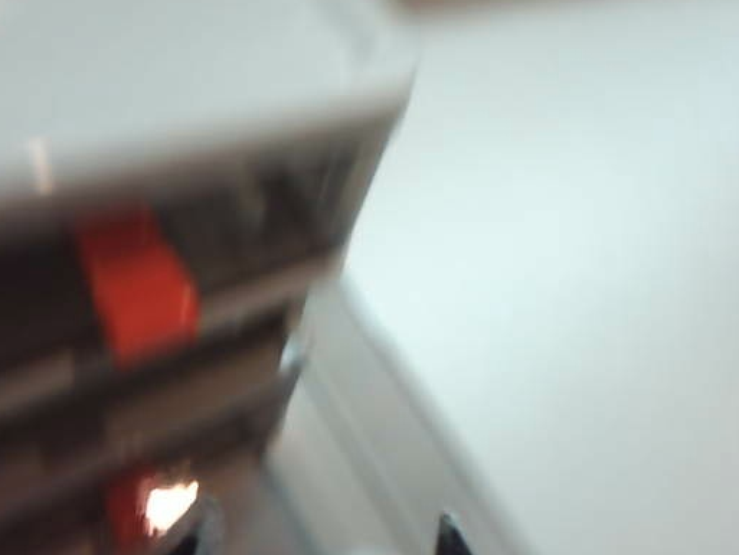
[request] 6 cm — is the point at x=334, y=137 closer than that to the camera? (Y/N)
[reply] N
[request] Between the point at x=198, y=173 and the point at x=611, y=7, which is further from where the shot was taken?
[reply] point at x=611, y=7
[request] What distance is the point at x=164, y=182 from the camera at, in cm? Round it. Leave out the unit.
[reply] 11
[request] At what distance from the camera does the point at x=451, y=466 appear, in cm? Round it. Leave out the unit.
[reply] 26
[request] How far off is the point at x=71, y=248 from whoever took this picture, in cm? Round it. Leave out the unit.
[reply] 12
